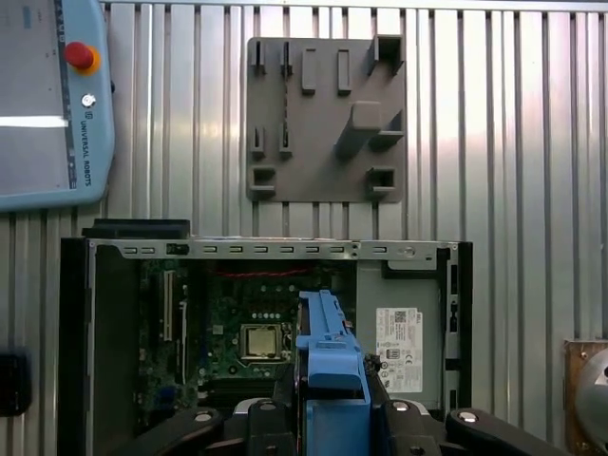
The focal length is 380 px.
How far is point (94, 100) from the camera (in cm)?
45.1
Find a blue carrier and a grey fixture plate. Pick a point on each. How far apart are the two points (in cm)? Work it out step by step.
Blue carrier: at (328, 332), depth ~ 17.3 cm
Grey fixture plate: at (323, 124), depth ~ 49.2 cm
Difference across the image ~ 18.7 cm
Depth difference = 49.2 - 17.3 = 31.9 cm
Straight-line distance = sqrt(difference across the image**2 + depth difference**2) = sqrt(18.7**2 + 31.9**2) = 37.0 cm
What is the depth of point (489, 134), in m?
0.509
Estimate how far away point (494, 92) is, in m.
0.510
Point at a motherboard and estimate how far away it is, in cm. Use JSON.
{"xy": [252, 332], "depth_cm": 47.3}
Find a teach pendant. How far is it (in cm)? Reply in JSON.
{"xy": [47, 95], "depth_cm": 45.7}
